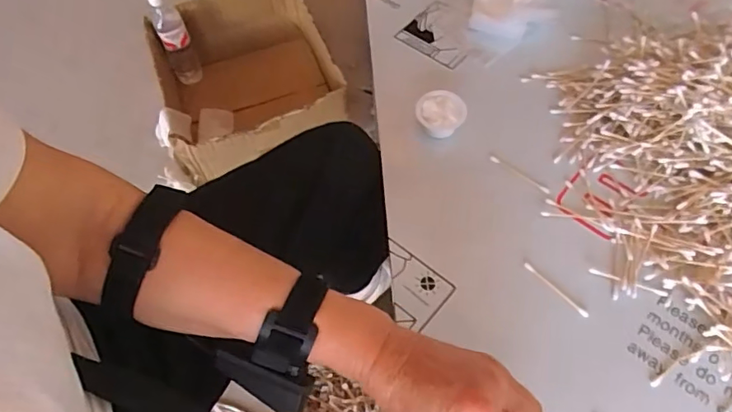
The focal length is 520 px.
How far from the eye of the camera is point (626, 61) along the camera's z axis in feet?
1.818

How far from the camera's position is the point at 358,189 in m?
0.537

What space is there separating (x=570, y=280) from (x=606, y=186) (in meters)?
0.119

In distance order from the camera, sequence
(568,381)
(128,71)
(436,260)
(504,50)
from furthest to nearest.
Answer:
(128,71), (504,50), (436,260), (568,381)

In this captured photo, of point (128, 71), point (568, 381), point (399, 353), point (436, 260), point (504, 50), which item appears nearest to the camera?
point (399, 353)

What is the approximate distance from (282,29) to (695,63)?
950 millimetres

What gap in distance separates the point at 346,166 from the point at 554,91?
25.8cm

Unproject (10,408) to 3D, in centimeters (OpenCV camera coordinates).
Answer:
(-13.8, 7.9, 20.2)

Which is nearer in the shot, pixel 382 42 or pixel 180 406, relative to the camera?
pixel 180 406

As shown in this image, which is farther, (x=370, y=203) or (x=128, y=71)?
(x=128, y=71)

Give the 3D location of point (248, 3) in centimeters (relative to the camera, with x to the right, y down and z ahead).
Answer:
(-27.6, -47.5, 122.3)

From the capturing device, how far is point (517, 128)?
57.2 cm

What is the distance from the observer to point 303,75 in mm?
1307

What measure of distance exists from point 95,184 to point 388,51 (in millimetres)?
424

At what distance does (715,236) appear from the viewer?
19.32 inches

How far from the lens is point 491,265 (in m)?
0.499

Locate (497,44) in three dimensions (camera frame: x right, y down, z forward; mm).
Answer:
(160, -196, 633)

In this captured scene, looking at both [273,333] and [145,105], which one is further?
[145,105]

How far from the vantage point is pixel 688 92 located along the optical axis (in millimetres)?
504

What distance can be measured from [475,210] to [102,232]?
34.4cm

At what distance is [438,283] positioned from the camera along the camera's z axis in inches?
19.47

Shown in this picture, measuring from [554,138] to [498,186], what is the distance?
88mm

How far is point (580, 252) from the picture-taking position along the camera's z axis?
49.9 cm
